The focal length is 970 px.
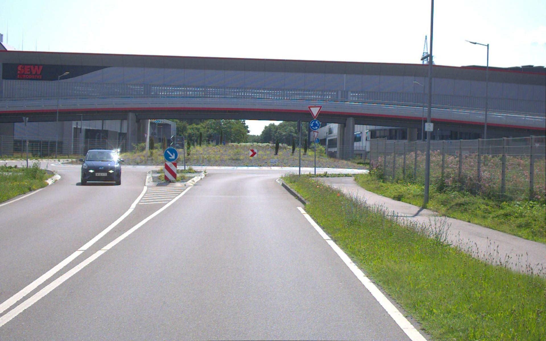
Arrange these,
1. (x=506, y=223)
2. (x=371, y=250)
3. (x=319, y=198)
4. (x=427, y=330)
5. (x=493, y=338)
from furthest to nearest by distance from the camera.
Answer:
(x=319, y=198) → (x=506, y=223) → (x=371, y=250) → (x=427, y=330) → (x=493, y=338)

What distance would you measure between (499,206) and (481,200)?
1.57 meters

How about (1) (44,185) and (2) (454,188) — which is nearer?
(2) (454,188)

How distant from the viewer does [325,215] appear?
21567mm

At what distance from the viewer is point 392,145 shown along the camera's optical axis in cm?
4565

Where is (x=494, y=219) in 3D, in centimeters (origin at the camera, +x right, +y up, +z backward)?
(505, -119, -2201)

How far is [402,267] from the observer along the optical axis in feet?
38.0

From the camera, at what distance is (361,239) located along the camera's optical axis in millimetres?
15435

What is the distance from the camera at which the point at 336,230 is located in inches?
710

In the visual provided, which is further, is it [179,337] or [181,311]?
[181,311]

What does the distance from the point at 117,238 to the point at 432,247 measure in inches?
221

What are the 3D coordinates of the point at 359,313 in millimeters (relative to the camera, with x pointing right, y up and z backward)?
(817, -1349, -9036)

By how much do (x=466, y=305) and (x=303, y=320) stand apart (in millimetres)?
1505

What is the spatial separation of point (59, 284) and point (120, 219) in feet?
33.7

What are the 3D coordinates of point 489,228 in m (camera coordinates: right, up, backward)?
(4.62, -1.30, -20.61)

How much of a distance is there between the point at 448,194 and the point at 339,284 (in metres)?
19.5

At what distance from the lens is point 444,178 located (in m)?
33.4

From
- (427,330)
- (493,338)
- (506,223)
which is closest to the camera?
(493,338)

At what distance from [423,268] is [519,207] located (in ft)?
34.8

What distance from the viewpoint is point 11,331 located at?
810cm

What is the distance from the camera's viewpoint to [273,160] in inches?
2714

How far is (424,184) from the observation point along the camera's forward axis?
3316 cm

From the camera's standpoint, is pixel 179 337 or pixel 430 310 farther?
pixel 430 310
